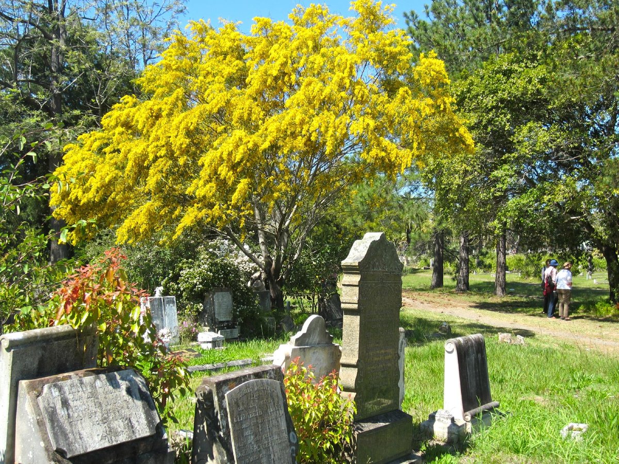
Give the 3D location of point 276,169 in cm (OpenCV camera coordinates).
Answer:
(-81, -151, 1323)

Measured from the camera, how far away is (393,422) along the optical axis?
5.51m

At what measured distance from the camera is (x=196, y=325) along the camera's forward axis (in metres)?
13.0

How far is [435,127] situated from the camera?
12.9 m

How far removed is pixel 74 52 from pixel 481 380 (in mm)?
20898

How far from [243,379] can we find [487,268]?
177ft

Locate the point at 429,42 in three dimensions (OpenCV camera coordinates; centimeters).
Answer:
(515, -810, 2336)

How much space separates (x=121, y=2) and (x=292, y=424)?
24.5m

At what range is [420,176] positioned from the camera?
24391 mm

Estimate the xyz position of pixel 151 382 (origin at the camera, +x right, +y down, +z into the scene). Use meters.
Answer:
(-1.26, 1.21, 4.37)

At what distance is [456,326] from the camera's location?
15.4m

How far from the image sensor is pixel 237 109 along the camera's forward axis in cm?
1227

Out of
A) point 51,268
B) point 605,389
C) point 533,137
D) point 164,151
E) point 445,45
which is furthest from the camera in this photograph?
point 445,45

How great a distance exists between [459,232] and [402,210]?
5.98 metres

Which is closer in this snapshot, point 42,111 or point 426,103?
point 426,103

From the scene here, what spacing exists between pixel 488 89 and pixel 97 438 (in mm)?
19079

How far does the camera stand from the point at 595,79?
16156 millimetres

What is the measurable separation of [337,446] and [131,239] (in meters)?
8.69

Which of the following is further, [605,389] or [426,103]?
[426,103]

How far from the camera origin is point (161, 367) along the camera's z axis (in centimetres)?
441

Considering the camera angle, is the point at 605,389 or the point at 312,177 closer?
the point at 605,389

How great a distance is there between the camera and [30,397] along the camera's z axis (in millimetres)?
3537

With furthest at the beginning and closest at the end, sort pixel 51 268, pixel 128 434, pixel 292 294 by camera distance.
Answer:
1. pixel 292 294
2. pixel 51 268
3. pixel 128 434
